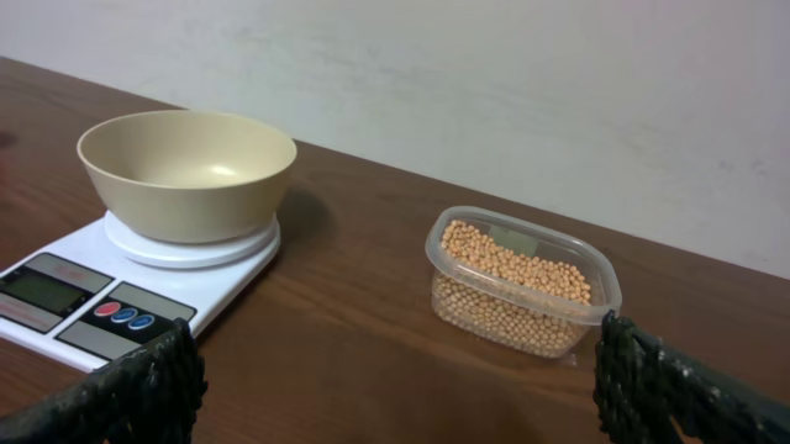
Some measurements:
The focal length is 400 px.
### How far laterally do the gripper fingers have to travel to be aligned with the white scale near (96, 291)?
Left: 21.6 cm

### Which way, and how far, should the hand shift sideways to be centered on the display?
Left: 25.5 cm

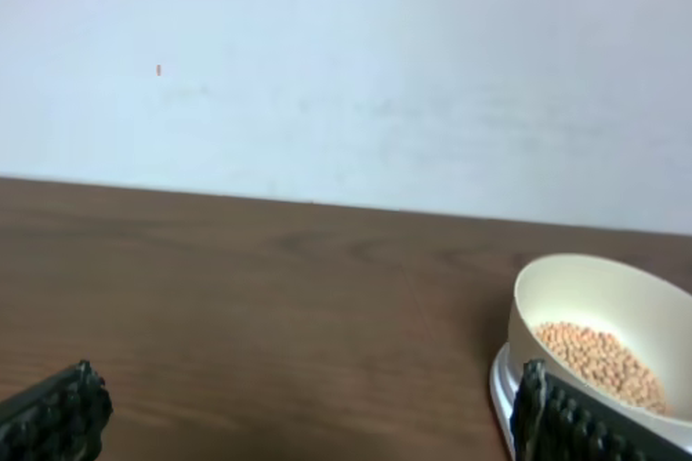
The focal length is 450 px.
### How far laterally do the gripper fingers have to travel to be aligned with the white bowl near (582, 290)?
Right: 24.1 cm

### Which way, and how far, should the hand shift sideways to be centered on the white scale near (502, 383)?
Right: 15.5 cm

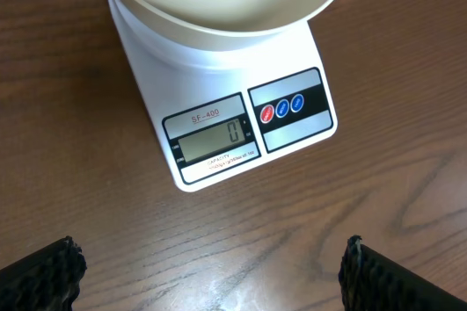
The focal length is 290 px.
### How far laterally do the gripper fingers have to travel to be aligned with the display?
Right: 0.7 cm

### Which way, and how far, should the hand shift sideways to be centered on the white scale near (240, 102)?
Right: 2.1 cm

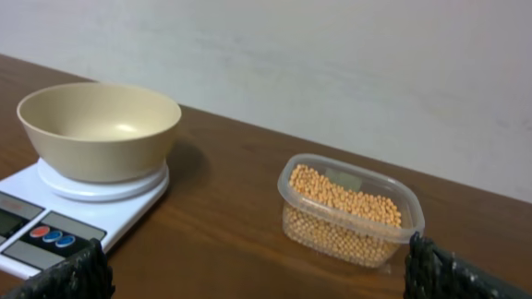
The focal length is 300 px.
### How far laterally do the gripper fingers have to travel to be aligned with the white scale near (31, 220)?
Left: 21.5 cm

